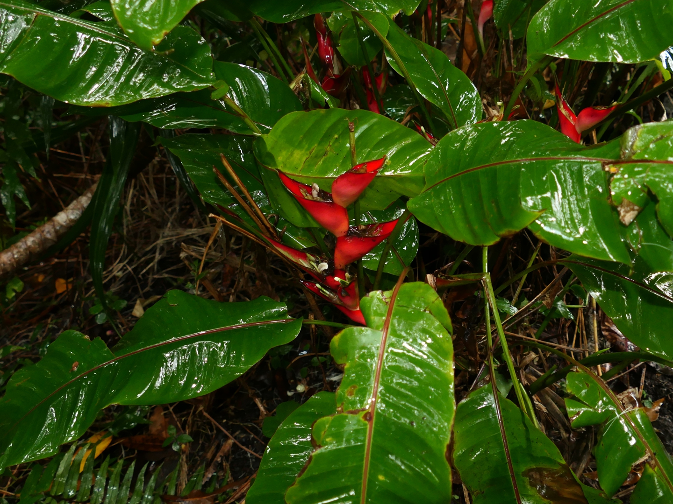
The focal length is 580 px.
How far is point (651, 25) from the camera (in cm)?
74.7
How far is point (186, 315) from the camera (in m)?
0.89
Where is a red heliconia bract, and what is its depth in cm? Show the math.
Position in the image: (318, 206)
Endpoints: (277, 172), (348, 229)
Size in pixels = √((348 − 277)² + (229 − 172)²) = 91 px
Physical size ≈ 12.1 cm
Depth = focal length × physical size ÷ size in pixels = 580 × 12.1 ÷ 91 = 77.1 cm
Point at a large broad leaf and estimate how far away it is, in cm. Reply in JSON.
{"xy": [134, 368], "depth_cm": 84.4}
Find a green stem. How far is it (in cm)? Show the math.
Position in the image: (503, 339)
Endpoints: (483, 248), (535, 425)
Size in pixels = √((535 − 483)² + (425 − 248)²) = 184 px
Physical size ≈ 25.6 cm
Depth = focal length × physical size ÷ size in pixels = 580 × 25.6 ÷ 184 = 80.7 cm
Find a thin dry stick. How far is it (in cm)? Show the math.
Position in the image: (249, 198)
Endpoints: (222, 154), (275, 238)
Size in pixels = √((275 − 222)² + (238 − 154)²) = 99 px
Physical size ≈ 15.3 cm
Depth = focal length × physical size ÷ size in pixels = 580 × 15.3 ÷ 99 = 89.6 cm
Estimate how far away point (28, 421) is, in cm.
83.0
